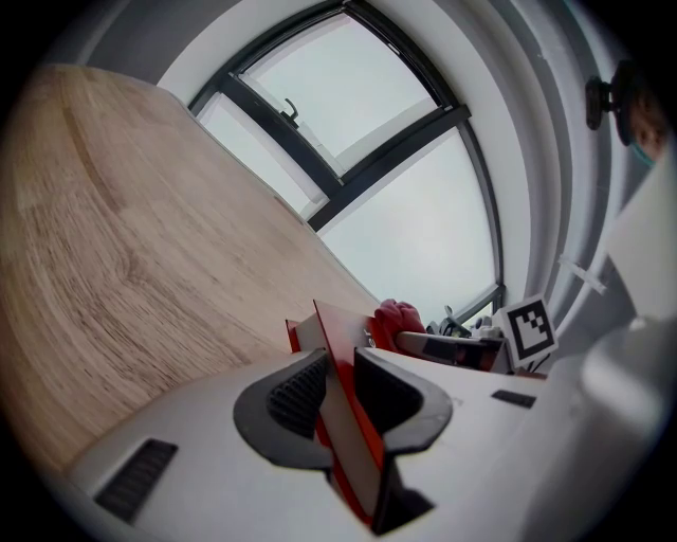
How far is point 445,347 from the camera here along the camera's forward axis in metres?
0.150

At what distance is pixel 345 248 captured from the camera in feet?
3.176

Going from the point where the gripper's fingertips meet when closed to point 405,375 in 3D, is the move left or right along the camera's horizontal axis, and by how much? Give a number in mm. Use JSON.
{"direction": "right", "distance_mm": 24}

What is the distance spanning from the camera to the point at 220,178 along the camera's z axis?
0.231 m

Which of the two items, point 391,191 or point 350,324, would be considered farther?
point 391,191

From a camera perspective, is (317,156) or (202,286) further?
(317,156)

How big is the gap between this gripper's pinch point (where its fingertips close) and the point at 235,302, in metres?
0.109

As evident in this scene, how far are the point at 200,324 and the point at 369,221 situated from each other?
91.5 centimetres

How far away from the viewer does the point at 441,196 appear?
841 millimetres

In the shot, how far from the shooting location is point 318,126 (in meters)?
0.634

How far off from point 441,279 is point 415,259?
354mm

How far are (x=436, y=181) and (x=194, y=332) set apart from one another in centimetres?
115.1

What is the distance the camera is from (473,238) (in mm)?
999

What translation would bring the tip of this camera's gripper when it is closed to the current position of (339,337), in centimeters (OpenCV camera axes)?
(-0.7, -0.2, 0.8)

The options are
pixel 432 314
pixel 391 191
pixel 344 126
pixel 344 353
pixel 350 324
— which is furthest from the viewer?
pixel 432 314

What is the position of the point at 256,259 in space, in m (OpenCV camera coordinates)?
(-0.106, -0.014, 0.196)

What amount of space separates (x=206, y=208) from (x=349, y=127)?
2.734 ft

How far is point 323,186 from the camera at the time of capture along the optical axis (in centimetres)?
72.0

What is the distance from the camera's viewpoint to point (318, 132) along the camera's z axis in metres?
0.651

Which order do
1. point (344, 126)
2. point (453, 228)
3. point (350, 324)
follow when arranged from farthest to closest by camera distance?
point (453, 228) > point (344, 126) > point (350, 324)

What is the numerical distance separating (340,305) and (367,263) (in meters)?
0.743

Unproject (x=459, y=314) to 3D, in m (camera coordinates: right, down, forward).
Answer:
(1.286, 0.470, 1.414)

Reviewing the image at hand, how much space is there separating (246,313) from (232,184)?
267 millimetres

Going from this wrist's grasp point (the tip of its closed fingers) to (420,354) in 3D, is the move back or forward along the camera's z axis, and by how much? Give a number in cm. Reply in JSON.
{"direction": "forward", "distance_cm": 5.7}

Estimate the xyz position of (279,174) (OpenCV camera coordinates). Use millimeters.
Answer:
(-290, -484, 704)

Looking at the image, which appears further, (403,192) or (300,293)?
(403,192)

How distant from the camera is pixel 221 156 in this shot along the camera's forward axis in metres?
0.285
